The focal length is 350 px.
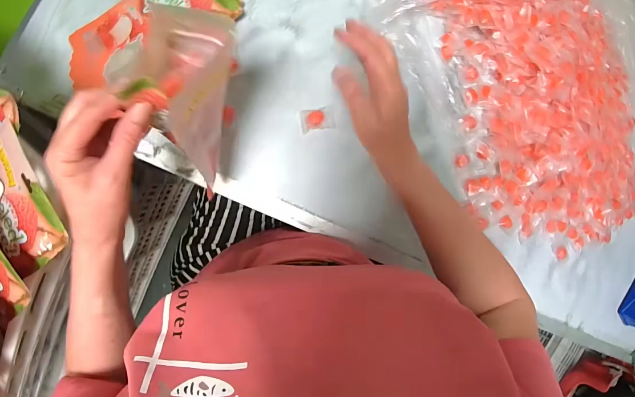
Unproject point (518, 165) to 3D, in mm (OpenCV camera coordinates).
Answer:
(307, -52, 471)

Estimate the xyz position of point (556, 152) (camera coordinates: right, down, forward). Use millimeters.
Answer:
(358, -71, 434)

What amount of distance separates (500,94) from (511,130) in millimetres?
56

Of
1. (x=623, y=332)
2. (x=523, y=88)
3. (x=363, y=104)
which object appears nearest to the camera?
(x=363, y=104)

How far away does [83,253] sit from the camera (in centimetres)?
23.9

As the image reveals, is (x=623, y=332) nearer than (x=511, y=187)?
No

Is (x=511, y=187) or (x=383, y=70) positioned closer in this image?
(x=383, y=70)

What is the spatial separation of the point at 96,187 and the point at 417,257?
43.2cm

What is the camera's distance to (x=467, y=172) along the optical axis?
1.584 feet

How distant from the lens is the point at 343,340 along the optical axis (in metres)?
0.236

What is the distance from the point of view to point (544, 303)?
0.527 m

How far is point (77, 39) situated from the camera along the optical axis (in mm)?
394

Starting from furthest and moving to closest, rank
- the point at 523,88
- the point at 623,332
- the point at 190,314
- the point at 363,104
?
the point at 623,332 > the point at 523,88 > the point at 363,104 > the point at 190,314

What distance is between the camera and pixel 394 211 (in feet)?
1.577

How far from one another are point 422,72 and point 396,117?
182mm

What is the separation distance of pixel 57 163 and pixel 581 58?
639 mm

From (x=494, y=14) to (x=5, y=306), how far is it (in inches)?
29.97

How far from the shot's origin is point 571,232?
50.6cm

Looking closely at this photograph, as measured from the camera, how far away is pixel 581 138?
426 millimetres

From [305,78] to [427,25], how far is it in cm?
21.1

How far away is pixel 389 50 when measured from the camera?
1.130 ft

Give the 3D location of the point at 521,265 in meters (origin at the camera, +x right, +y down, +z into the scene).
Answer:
(0.349, 0.110, 0.517)
